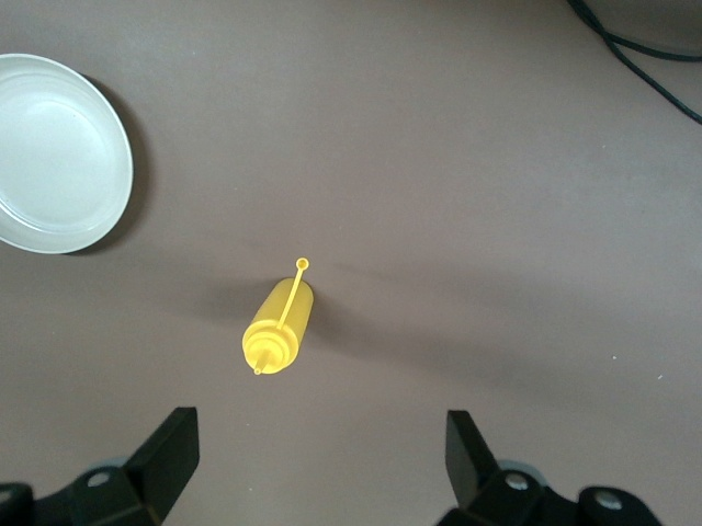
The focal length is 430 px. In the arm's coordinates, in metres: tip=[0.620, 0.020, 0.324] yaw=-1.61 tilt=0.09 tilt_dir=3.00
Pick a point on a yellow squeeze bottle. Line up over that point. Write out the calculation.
Yellow squeeze bottle: at (274, 334)
Spot straight below the gripper: (343, 259)
Offset right in the image ≈ -0.054 m
Offset up in the image ≈ -0.032 m
Image right, in the arm's axes = (cos(yaw), sin(yaw)) = (cos(-1.61), sin(-1.61)) = (-0.039, -0.999)
Image up, in the arm's axes = (-sin(yaw), cos(yaw)) = (0.999, -0.039)
Move = offset right × image right + offset up × image up = -0.054 × (-0.039, -0.999) + (-0.032) × (0.999, -0.039) = (-0.030, 0.055) m
Target = tip + move = (0.620, 0.020) + (-0.030, 0.055) = (0.590, 0.075) m
Length of the move = √((-0.030)² + 0.055²) = 0.063 m
Lined up before the move (within 0.02 m)? 0.063 ≥ 0.02, so no
